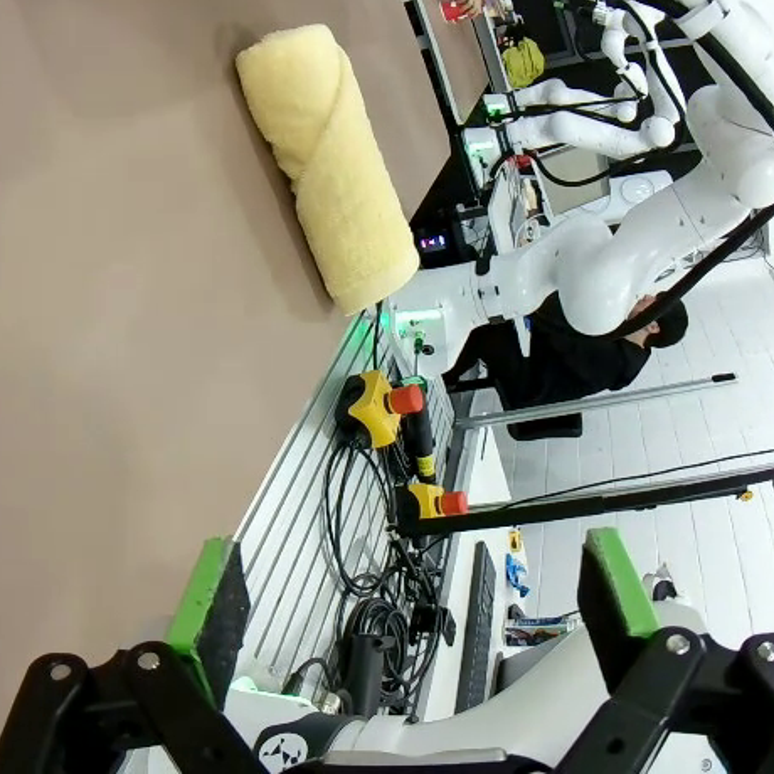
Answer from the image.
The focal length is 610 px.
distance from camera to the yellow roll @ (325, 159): 410 millimeters
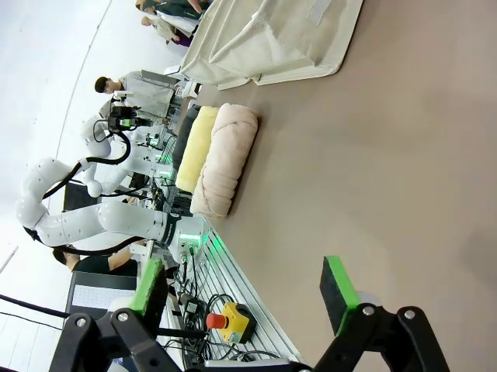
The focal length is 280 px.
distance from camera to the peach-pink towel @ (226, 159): 486 millimeters
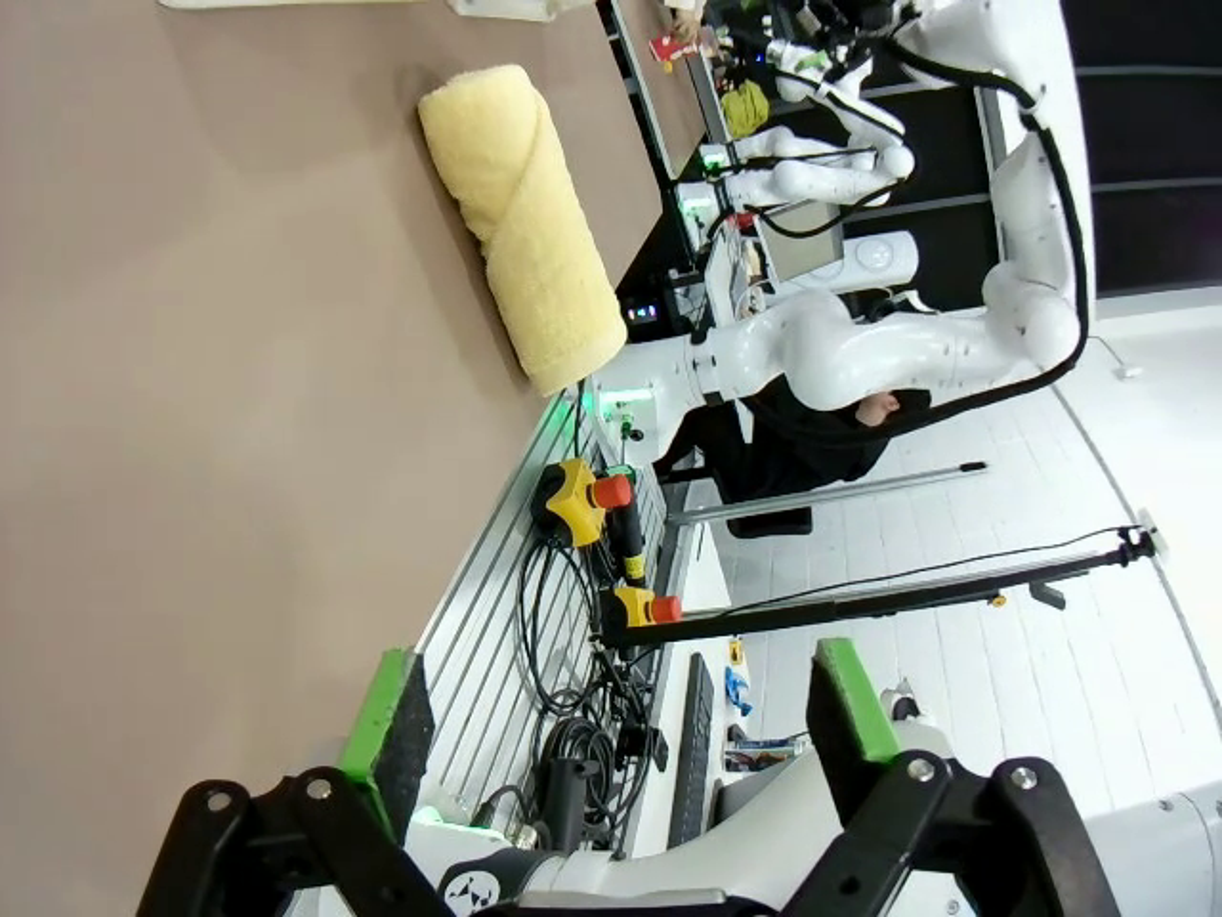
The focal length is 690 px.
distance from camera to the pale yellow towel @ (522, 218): 410 millimeters
